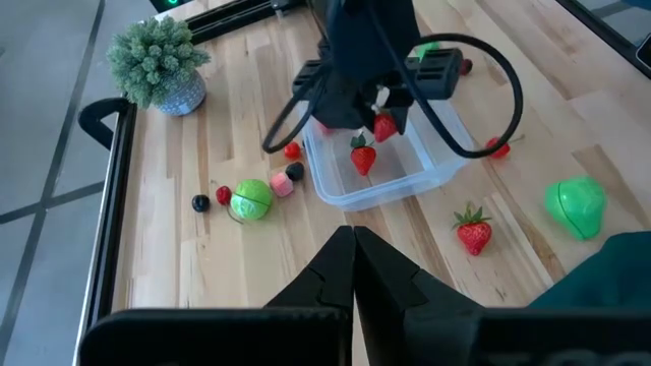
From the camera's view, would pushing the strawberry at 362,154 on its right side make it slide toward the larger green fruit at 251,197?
yes
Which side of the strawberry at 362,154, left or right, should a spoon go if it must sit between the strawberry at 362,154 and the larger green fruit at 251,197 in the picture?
left
